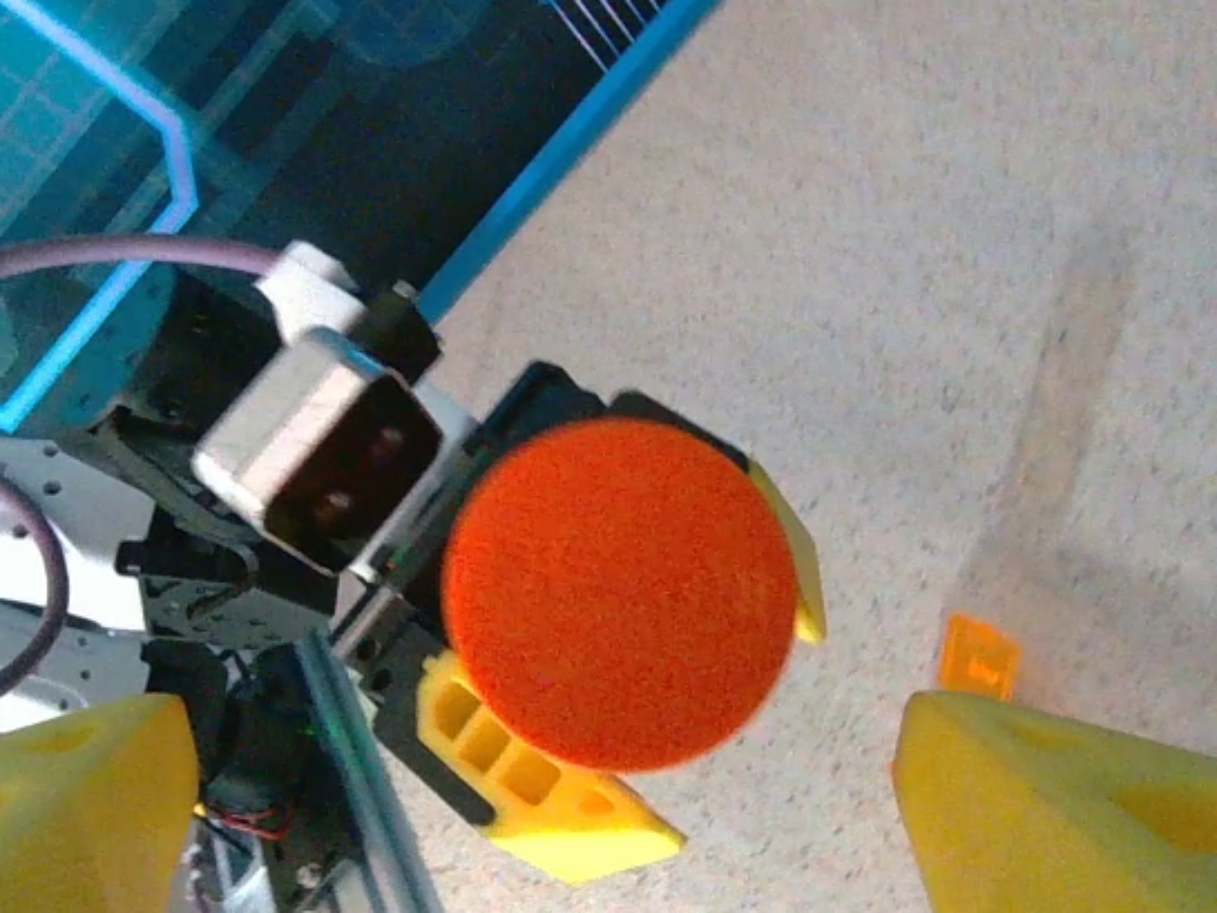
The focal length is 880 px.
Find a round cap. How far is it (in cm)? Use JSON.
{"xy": [621, 594], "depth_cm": 12.1}
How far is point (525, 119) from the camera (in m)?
0.801
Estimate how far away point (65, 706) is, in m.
0.455
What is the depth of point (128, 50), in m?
0.632
